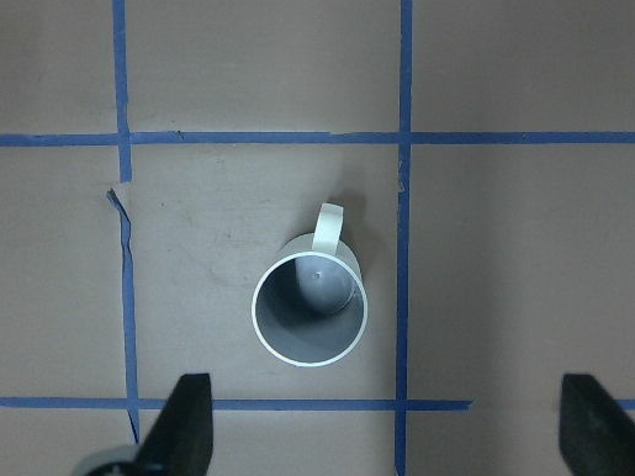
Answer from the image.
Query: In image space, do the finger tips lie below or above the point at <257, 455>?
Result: above
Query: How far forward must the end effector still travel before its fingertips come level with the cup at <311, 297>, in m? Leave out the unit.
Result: 0.34
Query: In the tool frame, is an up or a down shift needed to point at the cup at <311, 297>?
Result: down
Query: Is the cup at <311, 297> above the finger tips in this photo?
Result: yes
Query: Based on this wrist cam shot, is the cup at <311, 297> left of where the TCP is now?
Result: yes
